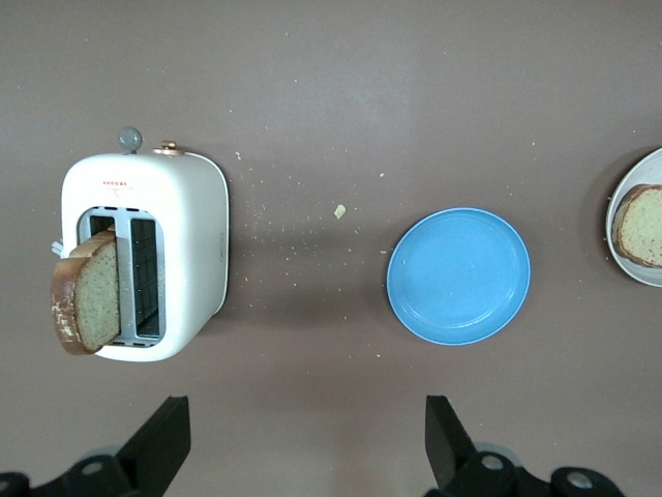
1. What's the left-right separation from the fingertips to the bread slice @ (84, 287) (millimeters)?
left by 218 mm
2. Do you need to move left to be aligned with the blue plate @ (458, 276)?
no
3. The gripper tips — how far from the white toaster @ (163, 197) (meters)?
0.301 m
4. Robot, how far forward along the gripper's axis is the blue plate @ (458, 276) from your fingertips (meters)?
0.405 m
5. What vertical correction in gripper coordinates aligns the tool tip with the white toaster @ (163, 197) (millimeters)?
up by 96 mm
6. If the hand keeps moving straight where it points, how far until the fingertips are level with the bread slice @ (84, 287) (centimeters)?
19.9 cm
